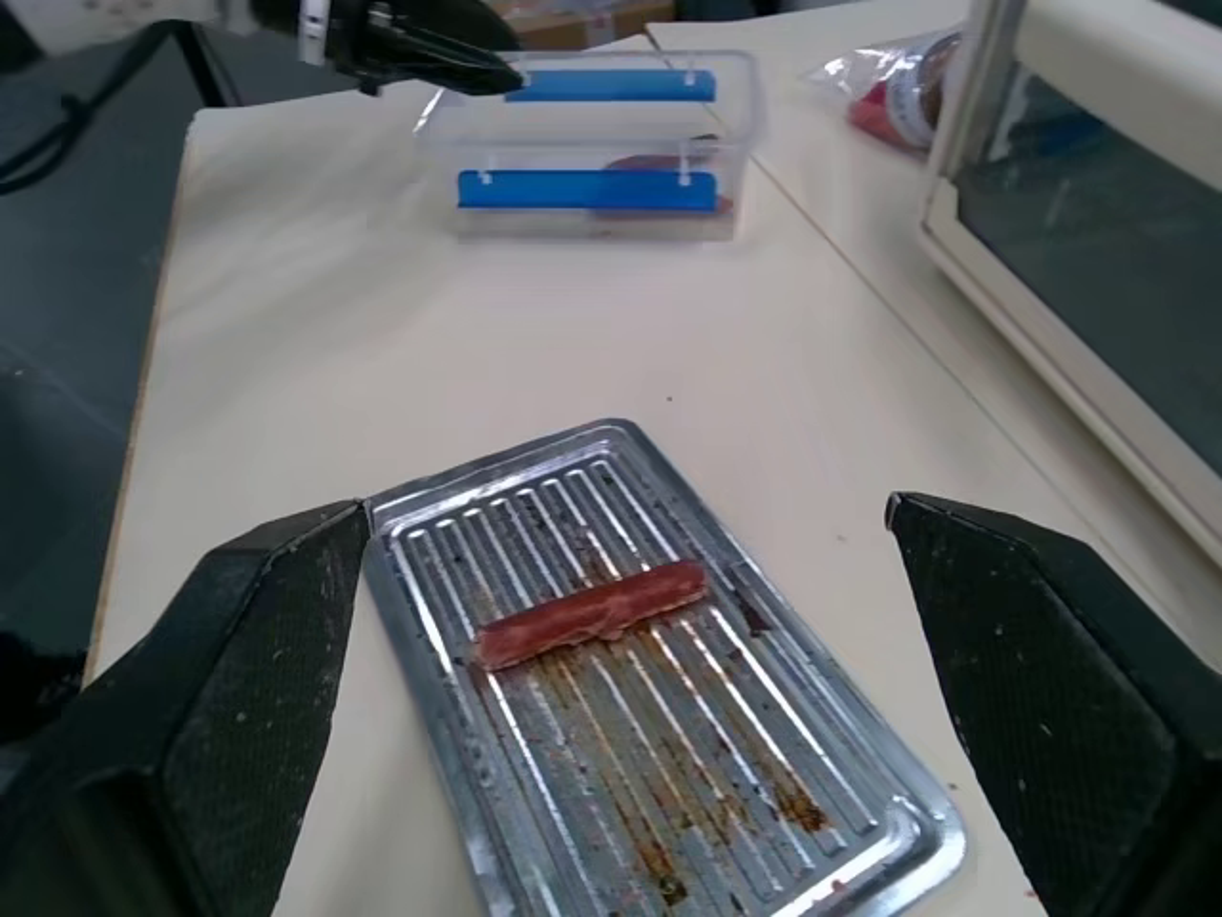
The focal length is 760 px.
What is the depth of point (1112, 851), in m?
0.06
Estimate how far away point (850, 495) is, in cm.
33.7
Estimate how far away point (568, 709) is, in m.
0.27
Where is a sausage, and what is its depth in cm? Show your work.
Location: (600, 612)
Edges: (474, 654), (705, 581)
Size in pixels = √((705 - 474)² + (654 - 581)²) = 242 px
Real size ≈ 9.0 cm
Depth = focal length × real size / size in pixels = 760 × 9.0 / 242 = 28.3 cm
